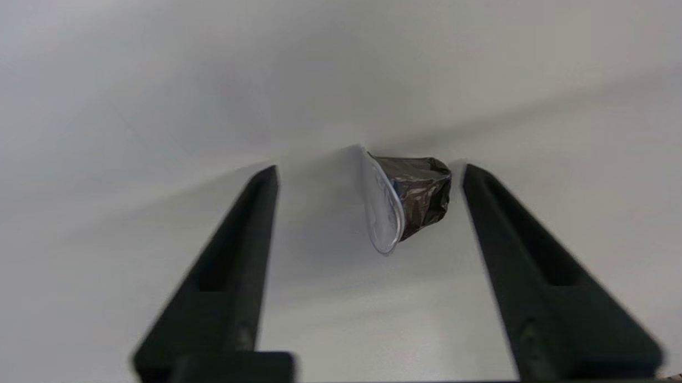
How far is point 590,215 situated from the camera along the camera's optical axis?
136mm

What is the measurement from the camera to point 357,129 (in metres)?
0.12

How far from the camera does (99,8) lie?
102 millimetres

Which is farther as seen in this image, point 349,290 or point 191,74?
point 349,290

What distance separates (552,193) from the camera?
0.13 meters

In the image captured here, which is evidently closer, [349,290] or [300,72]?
[300,72]

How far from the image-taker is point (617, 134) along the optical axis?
11.7 centimetres

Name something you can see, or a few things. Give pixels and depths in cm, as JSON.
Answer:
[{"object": "capsule", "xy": [411, 197], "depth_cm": 11.0}]

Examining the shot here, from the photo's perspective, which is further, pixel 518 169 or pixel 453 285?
pixel 453 285

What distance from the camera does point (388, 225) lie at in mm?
113

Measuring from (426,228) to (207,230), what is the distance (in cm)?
8.8

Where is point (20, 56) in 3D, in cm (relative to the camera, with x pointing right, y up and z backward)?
(-9.8, 4.1, -11.1)

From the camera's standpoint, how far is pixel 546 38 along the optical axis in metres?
0.10

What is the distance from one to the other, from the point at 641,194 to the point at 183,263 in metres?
0.19

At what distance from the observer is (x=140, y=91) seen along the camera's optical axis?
4.53 inches

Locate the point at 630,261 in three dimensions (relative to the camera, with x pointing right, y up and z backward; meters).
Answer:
(0.123, -0.030, -0.148)

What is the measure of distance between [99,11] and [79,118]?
3.8cm

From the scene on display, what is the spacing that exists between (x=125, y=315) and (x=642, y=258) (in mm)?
240
